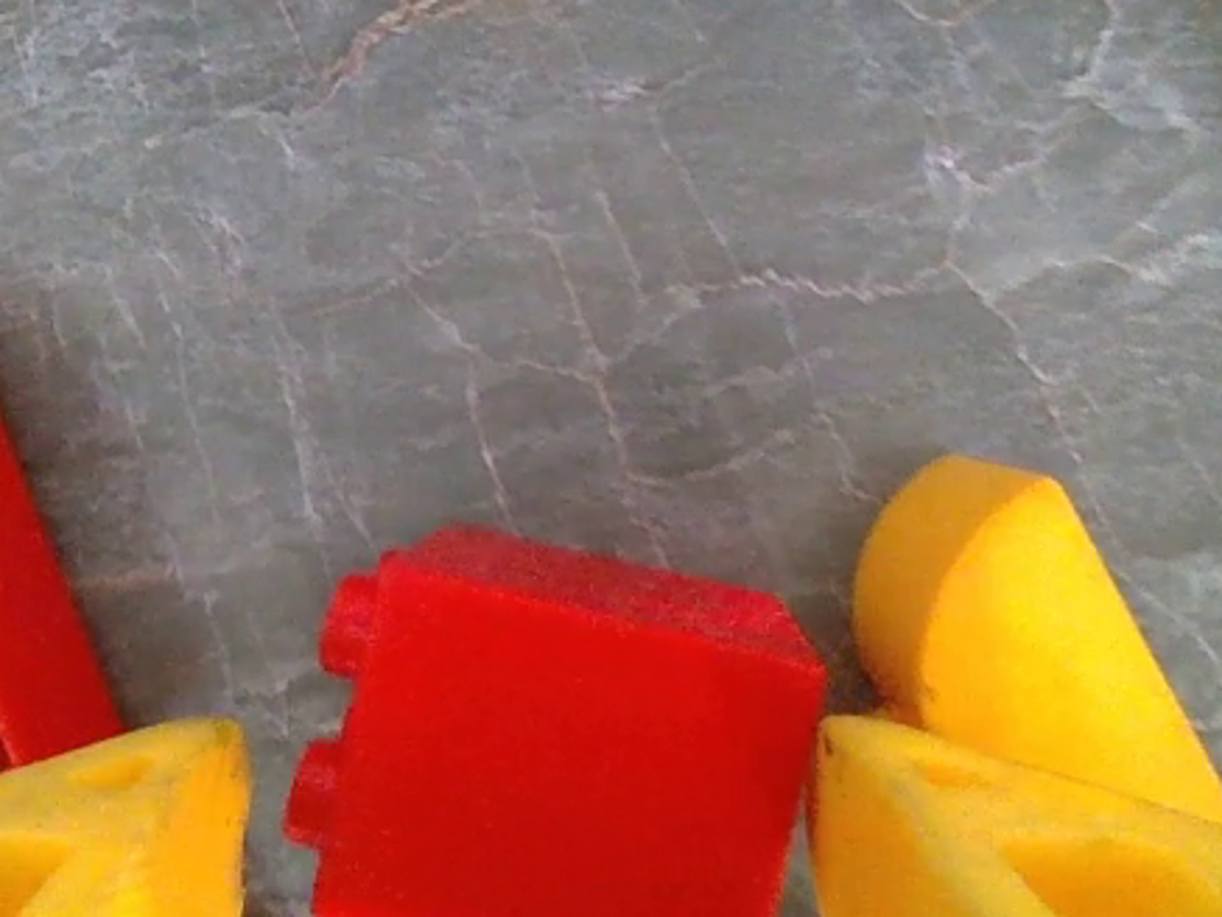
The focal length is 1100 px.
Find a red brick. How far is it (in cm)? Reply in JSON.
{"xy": [557, 773], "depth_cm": 9.1}
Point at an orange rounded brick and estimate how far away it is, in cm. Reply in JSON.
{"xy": [1005, 624], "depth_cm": 8.7}
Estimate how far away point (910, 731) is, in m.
0.086
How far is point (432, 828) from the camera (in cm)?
9.2
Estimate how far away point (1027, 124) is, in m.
0.118
